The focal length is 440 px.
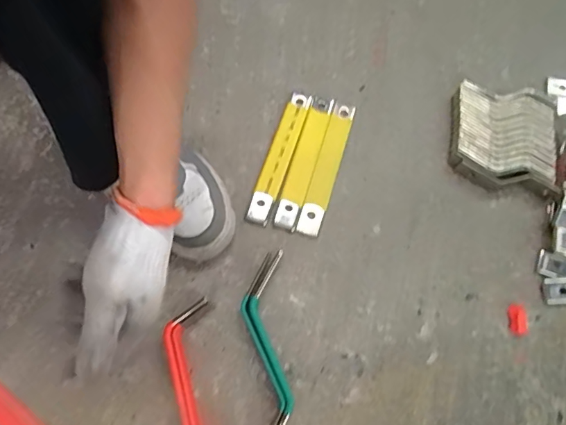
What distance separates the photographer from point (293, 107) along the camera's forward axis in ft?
1.909

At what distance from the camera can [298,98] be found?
0.587m

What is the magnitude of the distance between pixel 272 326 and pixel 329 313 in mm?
69

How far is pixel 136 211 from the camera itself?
332mm

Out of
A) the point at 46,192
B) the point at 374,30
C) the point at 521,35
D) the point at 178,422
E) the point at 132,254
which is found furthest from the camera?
the point at 521,35

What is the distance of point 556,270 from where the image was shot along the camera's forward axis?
0.537 m

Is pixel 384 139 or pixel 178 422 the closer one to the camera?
pixel 178 422

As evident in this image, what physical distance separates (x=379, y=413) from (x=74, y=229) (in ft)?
1.368

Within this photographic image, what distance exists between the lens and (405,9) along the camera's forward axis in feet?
2.066

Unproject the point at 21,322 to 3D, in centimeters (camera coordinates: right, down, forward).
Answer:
(-30.1, 12.7, 51.3)

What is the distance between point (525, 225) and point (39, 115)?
638mm

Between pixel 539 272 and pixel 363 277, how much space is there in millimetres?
215

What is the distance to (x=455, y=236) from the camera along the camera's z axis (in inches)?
21.65

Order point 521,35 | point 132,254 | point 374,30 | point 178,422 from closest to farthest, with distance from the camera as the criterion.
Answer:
point 132,254, point 178,422, point 374,30, point 521,35

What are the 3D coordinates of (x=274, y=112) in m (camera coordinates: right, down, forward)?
(-0.011, -0.133, 0.589)

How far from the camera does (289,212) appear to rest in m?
0.551

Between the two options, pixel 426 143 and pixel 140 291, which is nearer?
pixel 140 291

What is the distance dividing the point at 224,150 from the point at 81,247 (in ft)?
0.692

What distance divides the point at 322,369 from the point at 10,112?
0.516 metres

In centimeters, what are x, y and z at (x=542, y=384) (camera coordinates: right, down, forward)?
(29.7, 19.6, 50.8)

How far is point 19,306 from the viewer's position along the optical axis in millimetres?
519

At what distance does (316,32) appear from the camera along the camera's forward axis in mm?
621
